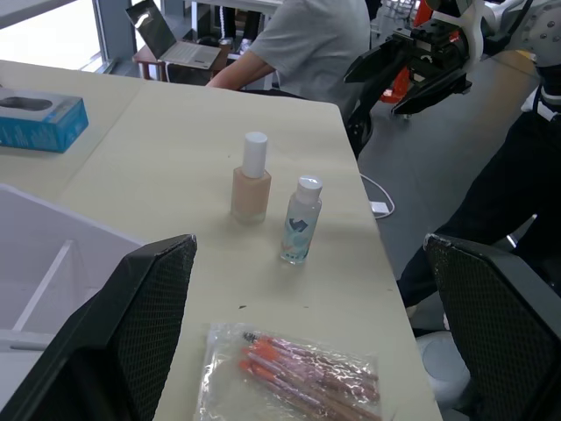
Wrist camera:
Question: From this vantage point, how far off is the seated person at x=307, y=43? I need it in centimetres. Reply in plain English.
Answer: Estimated at 94.2cm.

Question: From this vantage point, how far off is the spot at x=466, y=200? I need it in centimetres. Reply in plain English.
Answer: Estimated at 89.8cm.

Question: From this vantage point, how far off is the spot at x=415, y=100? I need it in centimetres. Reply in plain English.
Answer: Estimated at 35.1cm.

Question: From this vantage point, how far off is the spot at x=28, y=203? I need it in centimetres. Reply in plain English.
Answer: Estimated at 23.3cm.

